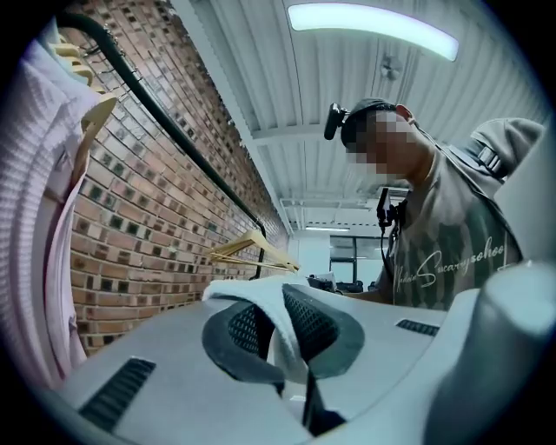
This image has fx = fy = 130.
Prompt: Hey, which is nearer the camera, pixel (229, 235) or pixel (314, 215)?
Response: pixel (229, 235)

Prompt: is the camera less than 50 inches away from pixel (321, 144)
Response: nope

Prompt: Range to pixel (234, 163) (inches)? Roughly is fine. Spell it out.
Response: forty-three inches

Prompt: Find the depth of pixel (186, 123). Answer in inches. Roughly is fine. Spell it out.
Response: twenty-two inches

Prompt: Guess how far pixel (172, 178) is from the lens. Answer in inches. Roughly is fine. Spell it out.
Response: twenty-two inches

